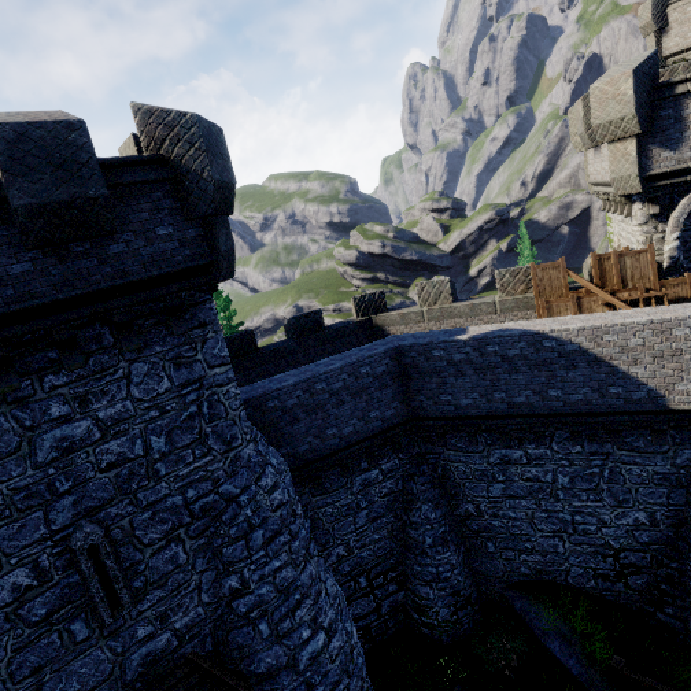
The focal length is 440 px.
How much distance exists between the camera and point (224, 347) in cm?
966

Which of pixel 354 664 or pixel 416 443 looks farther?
pixel 416 443

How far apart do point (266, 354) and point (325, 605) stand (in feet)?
27.7

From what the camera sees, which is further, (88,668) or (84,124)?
(88,668)

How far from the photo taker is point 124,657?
345 inches

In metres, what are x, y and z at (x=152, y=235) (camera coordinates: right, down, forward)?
(-3.62, -2.07, 7.93)

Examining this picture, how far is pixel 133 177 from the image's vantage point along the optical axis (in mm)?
7558

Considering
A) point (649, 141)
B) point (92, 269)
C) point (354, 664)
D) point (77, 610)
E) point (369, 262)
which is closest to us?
point (92, 269)

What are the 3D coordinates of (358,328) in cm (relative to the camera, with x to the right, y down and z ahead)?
(48, -74, 1812)

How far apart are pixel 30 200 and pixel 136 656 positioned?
349 inches

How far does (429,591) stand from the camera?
15.5m

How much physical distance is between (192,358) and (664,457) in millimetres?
13259

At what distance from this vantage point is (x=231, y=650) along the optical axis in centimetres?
1016

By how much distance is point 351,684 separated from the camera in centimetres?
1158

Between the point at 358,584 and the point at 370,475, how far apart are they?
394 cm

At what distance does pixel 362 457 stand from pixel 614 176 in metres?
12.4

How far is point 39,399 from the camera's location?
24.3 feet

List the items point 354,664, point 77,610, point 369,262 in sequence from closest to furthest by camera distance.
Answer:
point 77,610, point 354,664, point 369,262

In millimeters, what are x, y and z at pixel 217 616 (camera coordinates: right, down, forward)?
(-2925, 6085, 10028)

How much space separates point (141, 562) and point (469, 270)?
69147 mm

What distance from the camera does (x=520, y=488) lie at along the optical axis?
14927 mm

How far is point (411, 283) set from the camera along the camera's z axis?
72130 millimetres

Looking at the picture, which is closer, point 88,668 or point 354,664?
point 88,668
